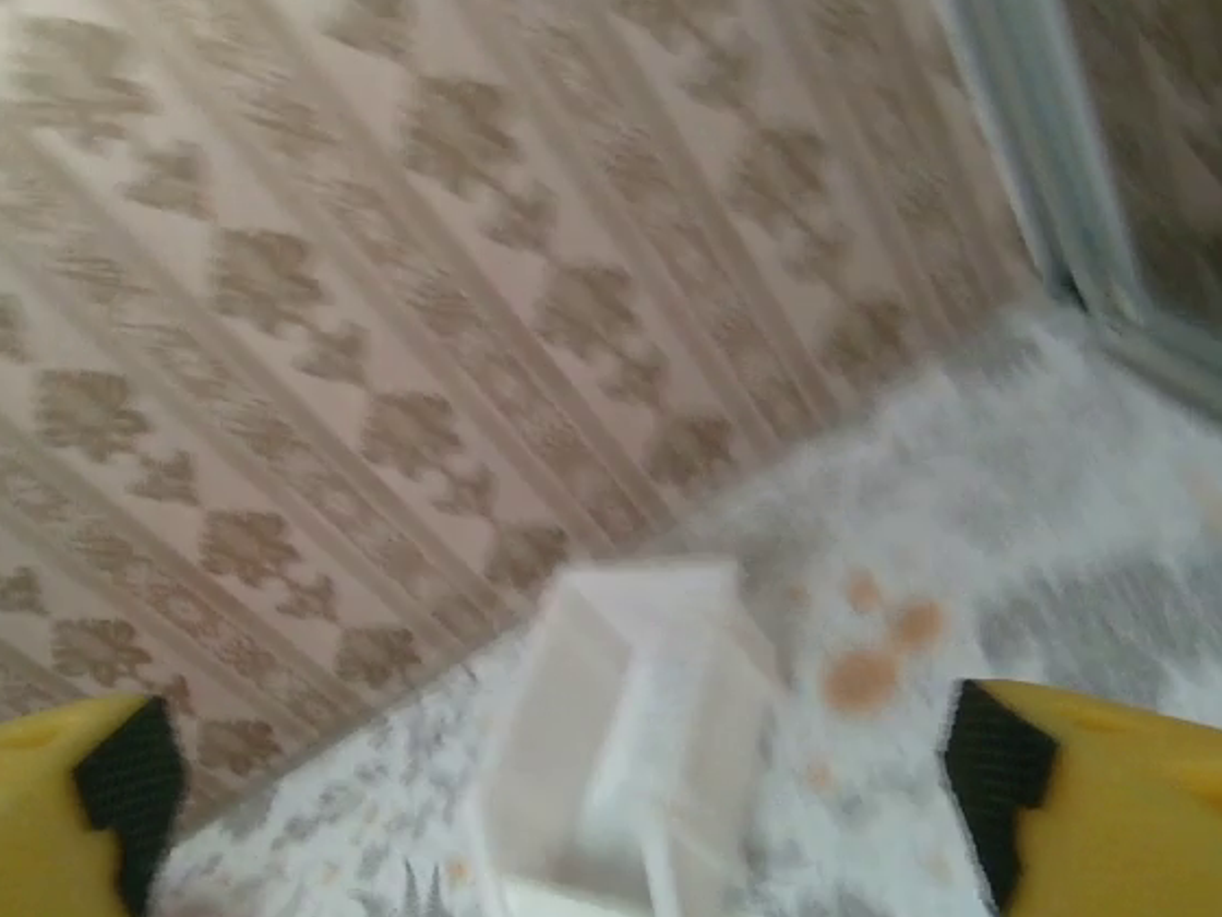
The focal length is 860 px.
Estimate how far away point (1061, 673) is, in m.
0.377
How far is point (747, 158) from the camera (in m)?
0.501
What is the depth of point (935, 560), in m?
0.455
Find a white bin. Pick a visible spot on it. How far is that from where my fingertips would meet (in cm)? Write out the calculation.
Where the fingertips would meet: pixel (562, 725), depth ≈ 9.3 cm
White bin: pixel (605, 811), depth ≈ 46.2 cm
Forward = object depth − fingertip depth = 46.2 − 9.3 = 36.9 cm
Right of the fingertips ≈ 2.8 cm
Down from the fingertips ≈ 18.8 cm
Total distance = √(forward² + right² + down²) = √(36.9² + 2.8² + 18.8²) = 41.5 cm
